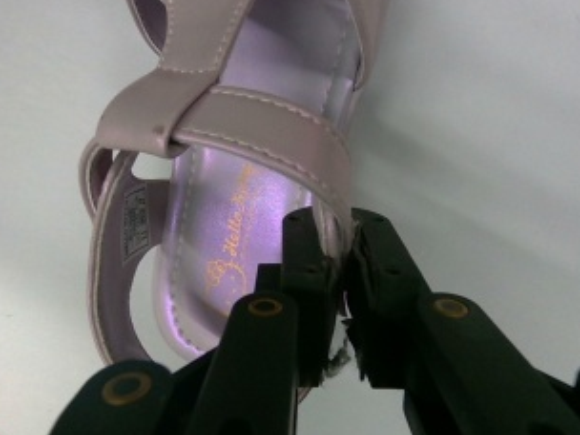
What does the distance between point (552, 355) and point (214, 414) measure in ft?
0.458

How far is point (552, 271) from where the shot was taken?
14.2cm

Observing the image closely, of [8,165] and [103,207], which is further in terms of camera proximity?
[8,165]

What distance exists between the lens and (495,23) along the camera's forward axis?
139 millimetres

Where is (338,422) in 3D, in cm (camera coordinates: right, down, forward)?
(1.8, 7.6, 15.4)

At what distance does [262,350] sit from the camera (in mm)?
61

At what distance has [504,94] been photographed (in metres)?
0.140

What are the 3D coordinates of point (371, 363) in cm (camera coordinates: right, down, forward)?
(1.5, 2.8, 7.9)

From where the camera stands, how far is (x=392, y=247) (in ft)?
0.290

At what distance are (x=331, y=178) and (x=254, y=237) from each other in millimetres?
52

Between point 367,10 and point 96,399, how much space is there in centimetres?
9.1

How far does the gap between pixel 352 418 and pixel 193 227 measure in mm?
92

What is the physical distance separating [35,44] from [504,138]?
17.4cm

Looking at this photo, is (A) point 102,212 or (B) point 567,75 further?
(B) point 567,75

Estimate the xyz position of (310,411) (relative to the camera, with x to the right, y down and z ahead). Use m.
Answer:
(0.008, 0.072, 0.154)

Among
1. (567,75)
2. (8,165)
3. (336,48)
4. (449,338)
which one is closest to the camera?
(449,338)

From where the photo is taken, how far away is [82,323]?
16.1 cm

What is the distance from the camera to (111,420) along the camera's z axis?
51 millimetres

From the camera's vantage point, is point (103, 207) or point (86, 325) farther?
point (86, 325)

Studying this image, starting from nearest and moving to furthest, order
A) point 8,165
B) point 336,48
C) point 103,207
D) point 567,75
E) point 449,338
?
point 449,338, point 103,207, point 336,48, point 567,75, point 8,165

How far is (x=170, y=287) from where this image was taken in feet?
0.426

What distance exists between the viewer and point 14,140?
159 millimetres

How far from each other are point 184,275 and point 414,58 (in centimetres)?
10.7
